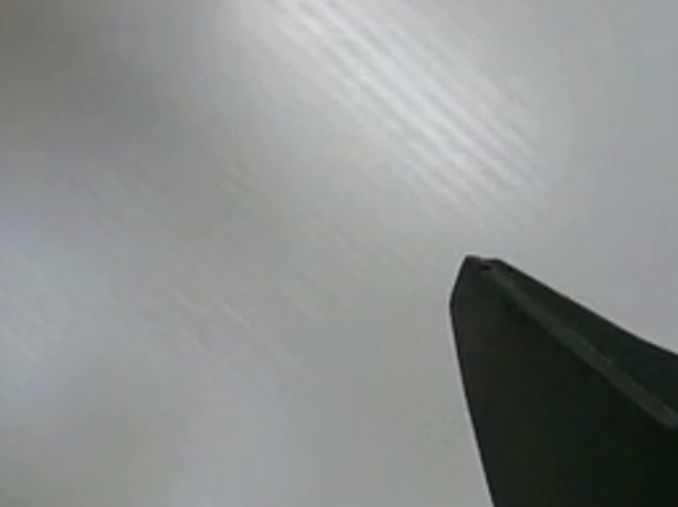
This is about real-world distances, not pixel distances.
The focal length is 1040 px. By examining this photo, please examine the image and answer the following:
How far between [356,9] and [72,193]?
0.343ft

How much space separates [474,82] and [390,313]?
0.266 feet

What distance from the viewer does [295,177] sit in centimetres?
32.9

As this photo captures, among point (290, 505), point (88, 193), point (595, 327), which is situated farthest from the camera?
point (290, 505)

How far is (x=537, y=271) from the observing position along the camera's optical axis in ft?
1.180

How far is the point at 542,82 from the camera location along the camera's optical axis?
1.105 ft

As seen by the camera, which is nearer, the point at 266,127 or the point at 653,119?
the point at 266,127

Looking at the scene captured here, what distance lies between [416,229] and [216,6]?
9.8 centimetres

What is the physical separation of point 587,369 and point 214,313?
0.242m

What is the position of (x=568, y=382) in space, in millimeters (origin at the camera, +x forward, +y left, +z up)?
(112, -23, -13)

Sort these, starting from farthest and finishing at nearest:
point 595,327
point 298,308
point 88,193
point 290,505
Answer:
point 290,505 → point 298,308 → point 88,193 → point 595,327

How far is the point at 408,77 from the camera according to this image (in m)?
0.326

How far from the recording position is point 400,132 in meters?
0.332

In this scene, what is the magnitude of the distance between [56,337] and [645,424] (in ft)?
0.865

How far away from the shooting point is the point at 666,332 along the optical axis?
1.243 ft

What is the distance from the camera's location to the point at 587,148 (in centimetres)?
34.8

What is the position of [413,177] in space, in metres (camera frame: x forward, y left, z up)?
(0.338, -0.023, 0.025)

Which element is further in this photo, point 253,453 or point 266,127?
point 253,453

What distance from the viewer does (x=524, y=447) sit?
127mm

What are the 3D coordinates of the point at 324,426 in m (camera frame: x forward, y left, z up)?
(0.363, 0.006, -0.058)

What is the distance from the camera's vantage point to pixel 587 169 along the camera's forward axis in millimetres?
351

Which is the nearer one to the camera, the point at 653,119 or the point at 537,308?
the point at 537,308

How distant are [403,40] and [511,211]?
0.069 metres
